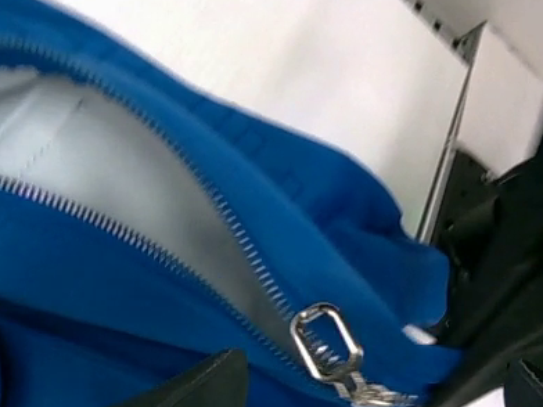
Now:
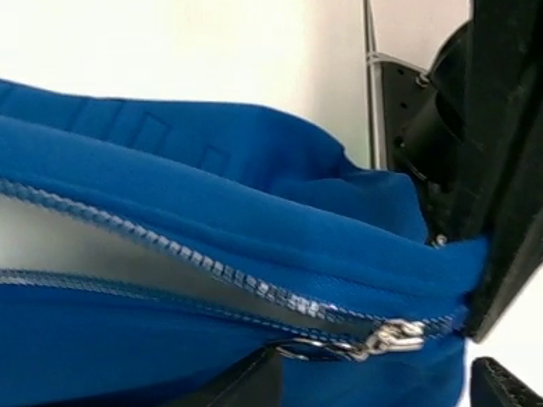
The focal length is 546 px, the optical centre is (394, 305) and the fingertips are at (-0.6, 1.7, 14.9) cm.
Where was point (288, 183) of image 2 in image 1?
[344, 226]
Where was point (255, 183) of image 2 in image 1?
[318, 216]
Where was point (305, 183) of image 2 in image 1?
[358, 232]
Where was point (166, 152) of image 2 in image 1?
[258, 161]
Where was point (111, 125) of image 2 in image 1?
[221, 123]
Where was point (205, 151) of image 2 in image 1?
[287, 174]
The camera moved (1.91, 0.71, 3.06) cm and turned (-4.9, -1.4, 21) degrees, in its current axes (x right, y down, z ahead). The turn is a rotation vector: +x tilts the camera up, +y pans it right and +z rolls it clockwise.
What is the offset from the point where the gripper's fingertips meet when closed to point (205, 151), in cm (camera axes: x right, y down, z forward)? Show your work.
Match in image 1: (287, 174)
Lens distortion: small
Corrected for the turn = (287, 174) rotated by (4.9, 1.4, -21) degrees = (249, 171)
Parallax in x = 249 - 205 = 44 px
Pixels from centre = 249 - 394 = -145 px
Depth = (focal length * move right - pixels from centre * move ahead) / parallax = (546 * 1.91 - (-145) * 3.06) / 44 = (1042.86 - (-443.7)) / 44 = 1486.56 / 44 = 33.8 cm
Right of the camera = (x - centre x) * depth / focal length = (205 - 394) * 33.8 / 546 = -11.7 cm
Down from the camera = (y - centre y) * depth / focal length = (151 - 305) * 33.8 / 546 = -9.5 cm
From the fingertips = (right, down, depth) - fingertips = (-11.7, -9.5, 33.8) - (-0.6, 1.7, 14.9) = (-11.1, -11.2, 18.9) cm
If I closed now, would that point be between the fingertips? no
